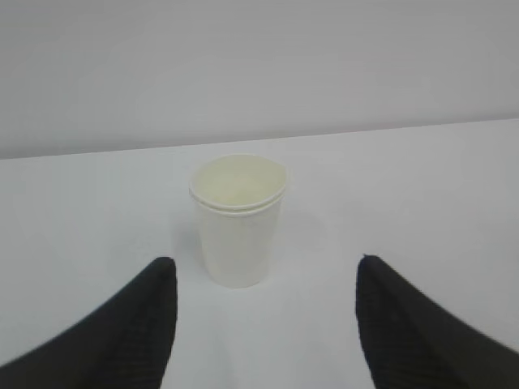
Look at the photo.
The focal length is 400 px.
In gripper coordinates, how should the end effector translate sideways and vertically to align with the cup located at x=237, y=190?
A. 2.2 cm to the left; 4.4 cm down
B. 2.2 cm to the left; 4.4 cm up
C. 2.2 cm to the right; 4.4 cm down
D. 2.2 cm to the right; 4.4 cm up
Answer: A
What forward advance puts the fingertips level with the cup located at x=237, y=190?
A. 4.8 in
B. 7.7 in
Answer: B
